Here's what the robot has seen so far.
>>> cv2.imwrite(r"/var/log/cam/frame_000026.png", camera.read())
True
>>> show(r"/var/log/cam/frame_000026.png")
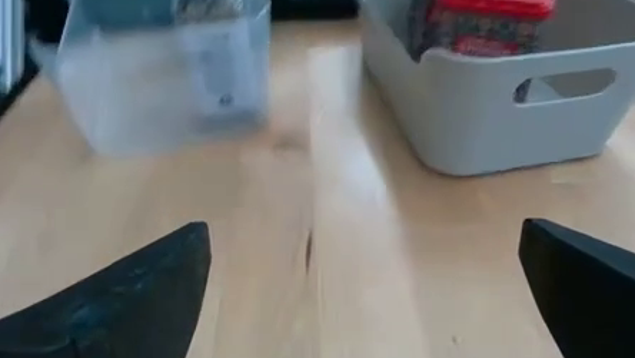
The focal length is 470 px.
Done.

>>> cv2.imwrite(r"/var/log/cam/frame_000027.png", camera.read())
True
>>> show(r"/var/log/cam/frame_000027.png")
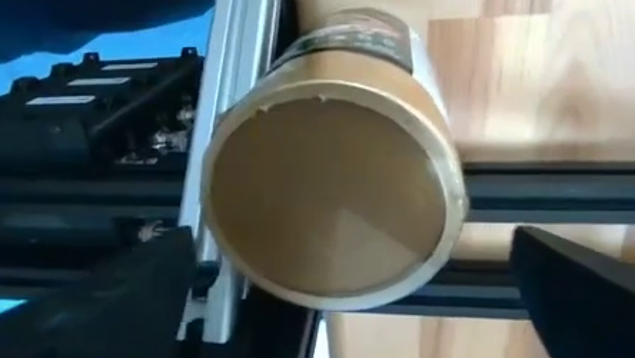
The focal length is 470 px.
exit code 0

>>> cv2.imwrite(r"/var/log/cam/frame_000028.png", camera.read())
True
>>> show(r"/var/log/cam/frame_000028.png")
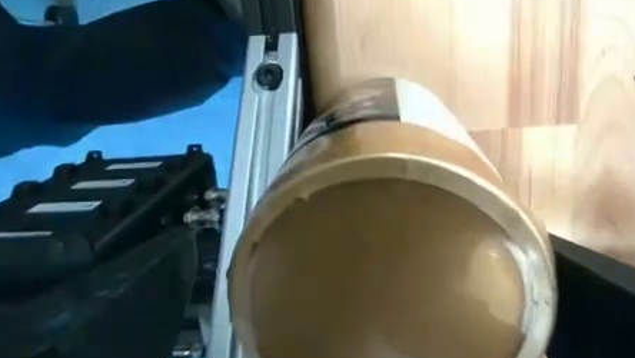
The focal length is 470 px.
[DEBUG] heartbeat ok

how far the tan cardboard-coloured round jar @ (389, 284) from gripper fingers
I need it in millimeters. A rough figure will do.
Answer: 30
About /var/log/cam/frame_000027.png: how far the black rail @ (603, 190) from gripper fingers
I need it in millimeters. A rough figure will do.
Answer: 133
